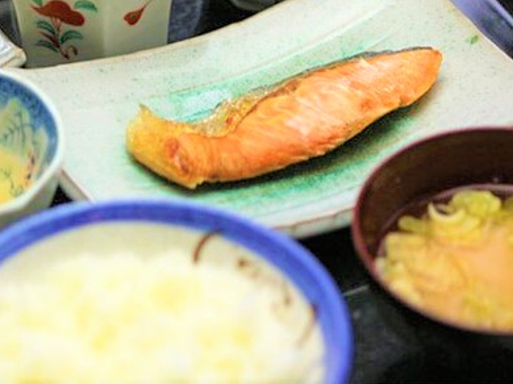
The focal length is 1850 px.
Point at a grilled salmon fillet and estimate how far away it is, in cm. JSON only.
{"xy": [282, 119], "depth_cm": 79.0}
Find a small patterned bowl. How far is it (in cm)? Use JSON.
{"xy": [83, 5], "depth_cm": 82.4}
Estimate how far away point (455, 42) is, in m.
0.849
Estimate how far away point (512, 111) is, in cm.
80.4
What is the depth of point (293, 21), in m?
0.868
